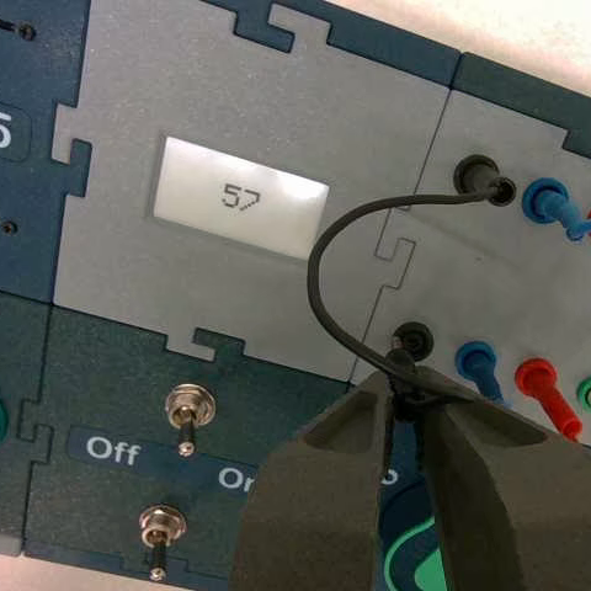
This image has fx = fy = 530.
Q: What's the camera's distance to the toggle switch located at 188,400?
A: Looks like 17.5 centimetres.
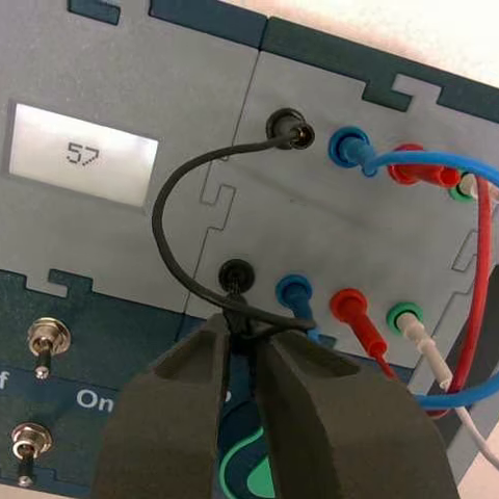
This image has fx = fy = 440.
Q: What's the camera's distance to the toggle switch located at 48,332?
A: Looks like 17.2 centimetres.
